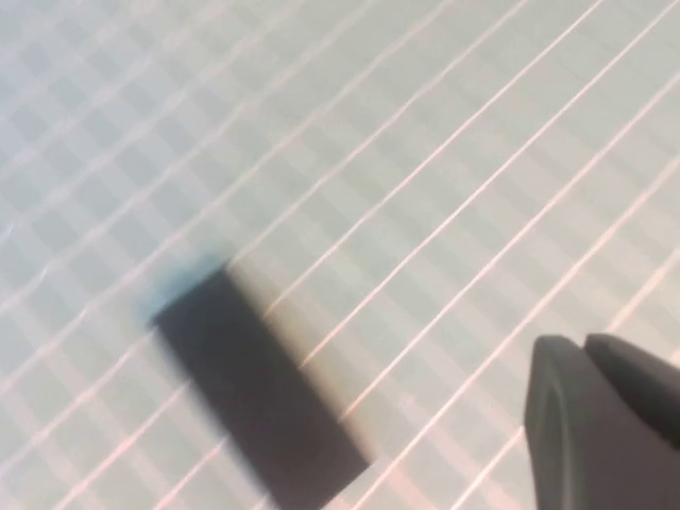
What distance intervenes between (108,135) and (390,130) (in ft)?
0.837

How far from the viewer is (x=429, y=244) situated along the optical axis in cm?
55.2

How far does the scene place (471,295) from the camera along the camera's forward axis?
53.7 cm

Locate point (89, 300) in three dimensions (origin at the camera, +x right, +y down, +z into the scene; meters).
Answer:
(-0.201, 0.026, 0.526)

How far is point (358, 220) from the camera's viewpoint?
559mm

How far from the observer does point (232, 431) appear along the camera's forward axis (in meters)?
0.475

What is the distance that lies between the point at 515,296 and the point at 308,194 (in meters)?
0.197

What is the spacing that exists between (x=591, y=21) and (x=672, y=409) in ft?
2.094

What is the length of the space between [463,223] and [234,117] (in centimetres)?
23.1

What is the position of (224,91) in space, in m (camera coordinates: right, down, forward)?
(-0.106, -0.165, 0.605)

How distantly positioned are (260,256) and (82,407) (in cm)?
18.0

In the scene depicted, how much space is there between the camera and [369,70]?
0.616 m

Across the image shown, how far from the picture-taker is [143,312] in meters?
0.521

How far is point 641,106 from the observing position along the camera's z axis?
605mm

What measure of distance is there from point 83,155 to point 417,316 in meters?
0.327

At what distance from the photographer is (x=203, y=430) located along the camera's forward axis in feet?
1.578

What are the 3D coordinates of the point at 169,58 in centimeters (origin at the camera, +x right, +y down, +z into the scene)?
(-16.0, -20.0, 61.7)

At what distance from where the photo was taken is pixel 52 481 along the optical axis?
0.461m
